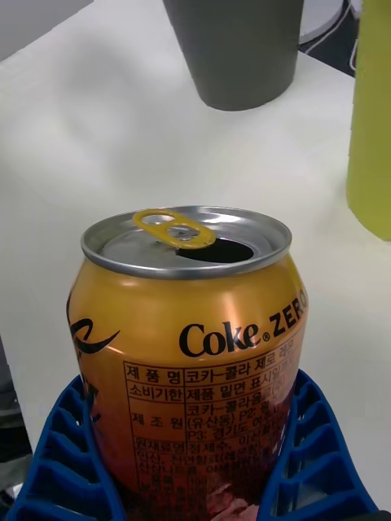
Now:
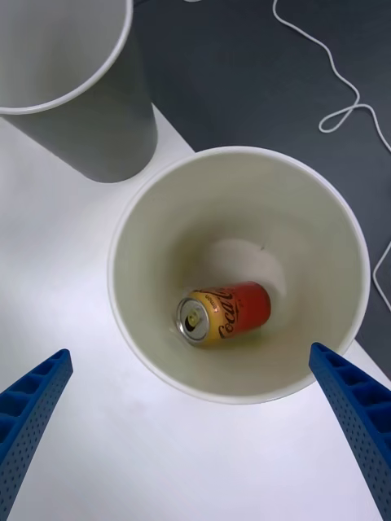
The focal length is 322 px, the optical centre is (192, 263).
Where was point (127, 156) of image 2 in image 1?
[275, 58]
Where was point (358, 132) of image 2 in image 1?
out of view
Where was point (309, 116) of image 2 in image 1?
out of view
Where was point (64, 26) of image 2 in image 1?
out of view
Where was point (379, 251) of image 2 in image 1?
out of view
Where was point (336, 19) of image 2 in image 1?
out of view
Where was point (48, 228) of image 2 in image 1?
[172, 158]
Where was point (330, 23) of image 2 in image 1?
out of view
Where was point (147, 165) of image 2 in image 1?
[284, 92]
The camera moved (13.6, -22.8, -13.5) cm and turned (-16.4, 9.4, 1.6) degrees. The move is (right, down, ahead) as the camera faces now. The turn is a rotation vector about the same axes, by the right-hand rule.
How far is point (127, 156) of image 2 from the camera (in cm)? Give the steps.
Match in image 1: (275, 58)
Lens distortion: small
With the camera's turn undone = (275, 58) rotated by (16.4, -9.4, -1.6) degrees = (227, -97)
Disparity in y = -97 - 156 = -253 px
Pixels from centre = -97 - 263 = -360 px
Depth = (focal length * move down - pixels from centre * move ahead) / disparity = (322 * (-22.8) - (-360) * (-13.5)) / (-253) = (-7341.6 - 4860) / (-253) = -12201.6 / (-253) = 48.2 cm
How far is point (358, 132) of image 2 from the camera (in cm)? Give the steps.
Match in image 1: out of view, so can't triangulate
Depth: about 124.4 cm
